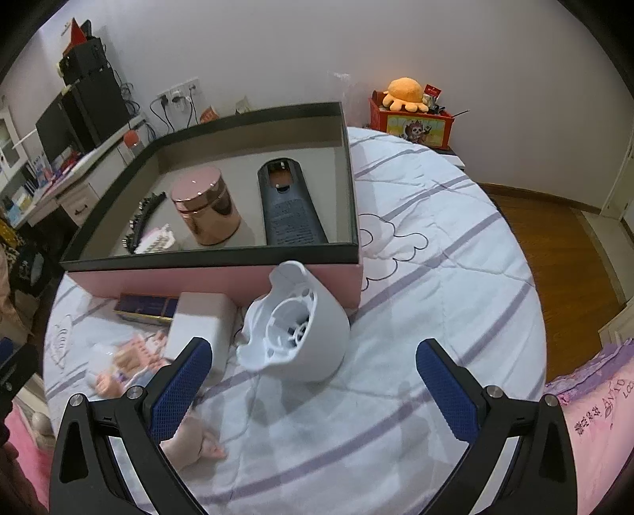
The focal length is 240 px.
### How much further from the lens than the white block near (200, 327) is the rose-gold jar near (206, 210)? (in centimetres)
3.0

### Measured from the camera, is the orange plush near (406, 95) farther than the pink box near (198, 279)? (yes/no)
yes

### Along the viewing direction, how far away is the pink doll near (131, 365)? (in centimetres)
10.8

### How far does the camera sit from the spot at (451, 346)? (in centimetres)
12.9

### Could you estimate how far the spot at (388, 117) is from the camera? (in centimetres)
76.3

